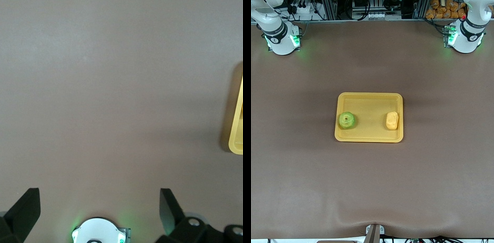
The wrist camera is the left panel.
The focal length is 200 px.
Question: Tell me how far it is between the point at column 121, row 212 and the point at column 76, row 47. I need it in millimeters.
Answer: 540

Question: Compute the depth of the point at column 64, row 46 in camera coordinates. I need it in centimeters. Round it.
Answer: 56

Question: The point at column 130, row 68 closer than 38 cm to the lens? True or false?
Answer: false

